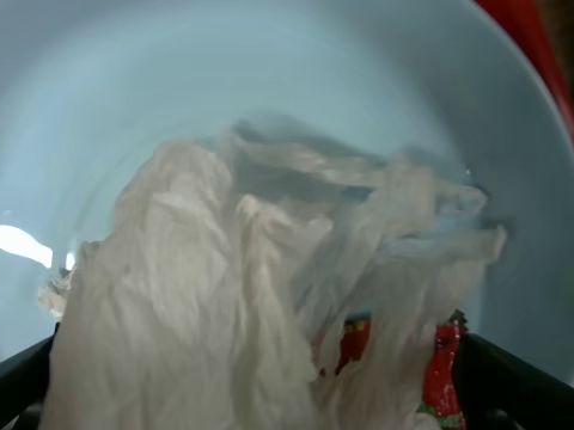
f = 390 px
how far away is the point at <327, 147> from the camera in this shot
About 110 millimetres
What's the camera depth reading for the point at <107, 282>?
About 91 millimetres
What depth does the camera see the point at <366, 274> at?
About 110 millimetres
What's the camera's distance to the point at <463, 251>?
About 112 millimetres
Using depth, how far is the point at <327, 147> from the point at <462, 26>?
About 43 millimetres
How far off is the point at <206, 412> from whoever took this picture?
About 87 millimetres
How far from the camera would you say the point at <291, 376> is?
About 95 millimetres
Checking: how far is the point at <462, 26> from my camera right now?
About 95 millimetres
